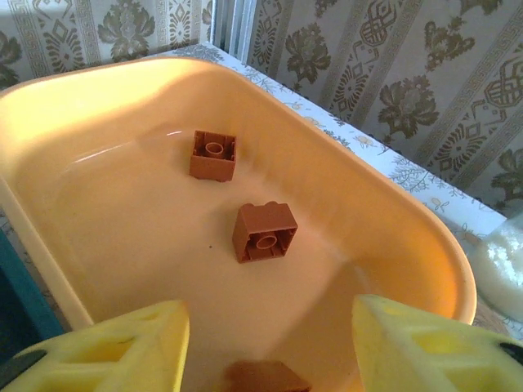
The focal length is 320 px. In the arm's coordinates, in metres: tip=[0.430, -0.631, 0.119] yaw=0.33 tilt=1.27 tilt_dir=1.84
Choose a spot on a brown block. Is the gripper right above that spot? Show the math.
Brown block: pixel (265, 377)
Where the gripper would land: below the image
Error right in the image ≈ 0.015 m
Error up in the image ≈ 0.007 m
Image right, in the arm's axes = (cos(yaw), sin(yaw)) = (cos(0.33), sin(0.33)) = (0.946, 0.324)
Image up, in the arm's axes = (-sin(yaw), cos(yaw)) = (-0.324, 0.946)
Move = error right × image right + error up × image up = 0.015 × (0.946, 0.324) + 0.007 × (-0.324, 0.946) = (0.012, 0.011) m
New position = tip + move = (0.430, -0.631) + (0.012, 0.011) = (0.442, -0.620) m
Distance to move = √(0.012² + 0.011²) = 0.016 m
Lined up (within 0.02 m)? 0.016 < 0.02, so yes
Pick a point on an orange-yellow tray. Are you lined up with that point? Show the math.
Orange-yellow tray: pixel (425, 245)
Where the gripper would land: below the image
Error right in the image ≈ 0.092 m
Error up in the image ≈ 0.061 m
Image right, in the arm's axes = (cos(yaw), sin(yaw)) = (cos(0.33), sin(0.33)) = (0.946, 0.324)
Image up, in the arm's axes = (-sin(yaw), cos(yaw)) = (-0.324, 0.946)
Move = error right × image right + error up × image up = 0.092 × (0.946, 0.324) + 0.061 × (-0.324, 0.946) = (0.067, 0.088) m
New position = tip + move = (0.430, -0.631) + (0.067, 0.088) = (0.497, -0.543) m
Distance to move = √(0.067² + 0.088²) = 0.111 m
Lined up (within 0.02 m)? 0.111 ≥ 0.02, so no
